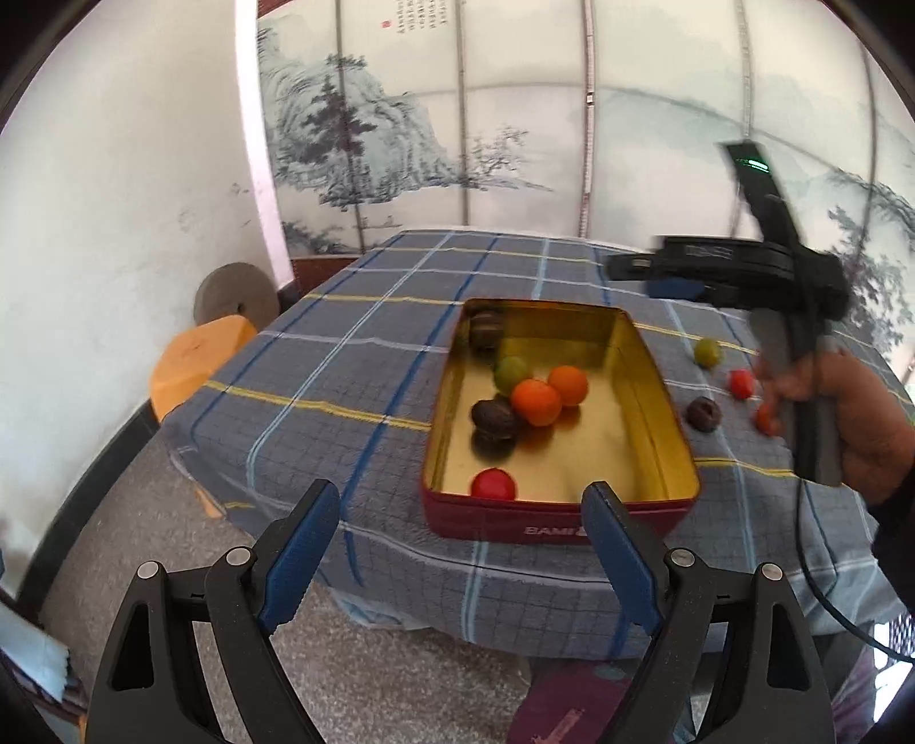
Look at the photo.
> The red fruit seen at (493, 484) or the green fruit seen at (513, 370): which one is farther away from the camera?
My answer is the green fruit.
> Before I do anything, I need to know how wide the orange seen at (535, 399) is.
The orange seen at (535, 399): about 4.0 cm.
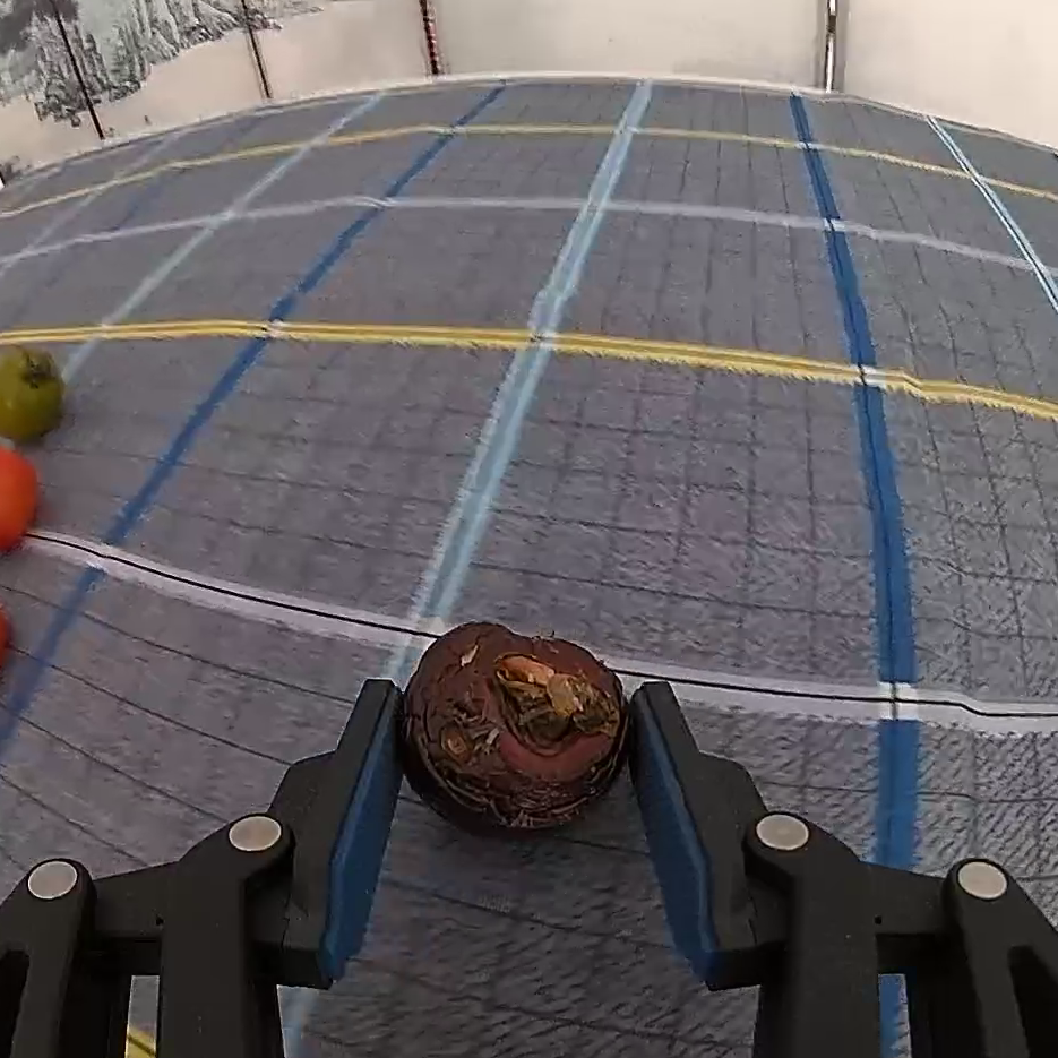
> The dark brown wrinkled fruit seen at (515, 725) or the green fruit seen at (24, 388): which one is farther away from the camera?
My answer is the green fruit.
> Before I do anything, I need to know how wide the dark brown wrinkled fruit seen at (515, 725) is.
The dark brown wrinkled fruit seen at (515, 725): about 3.7 cm.
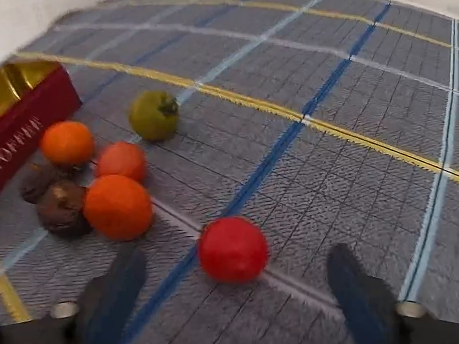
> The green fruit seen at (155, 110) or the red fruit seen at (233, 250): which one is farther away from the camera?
My answer is the green fruit.
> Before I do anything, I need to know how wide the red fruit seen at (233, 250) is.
The red fruit seen at (233, 250): about 3.0 cm.
